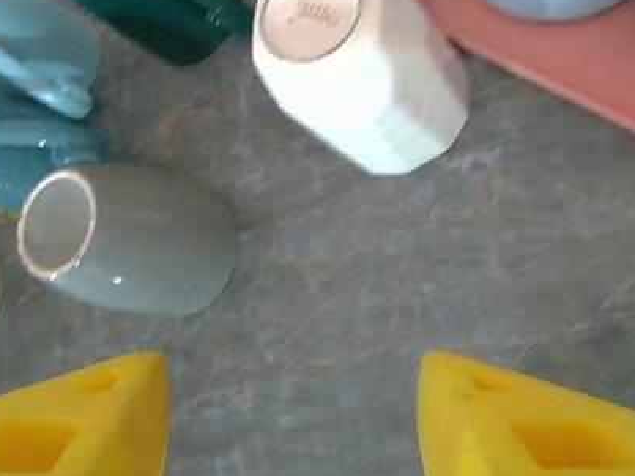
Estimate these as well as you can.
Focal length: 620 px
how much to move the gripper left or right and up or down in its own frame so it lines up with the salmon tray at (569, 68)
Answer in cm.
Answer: right by 13.6 centimeters, down by 2.4 centimeters
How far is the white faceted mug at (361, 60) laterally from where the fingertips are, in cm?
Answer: right by 2.7 centimeters
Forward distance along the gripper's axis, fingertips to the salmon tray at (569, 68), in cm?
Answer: 22.0 centimeters
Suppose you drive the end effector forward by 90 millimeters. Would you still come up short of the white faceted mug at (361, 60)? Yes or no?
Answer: yes
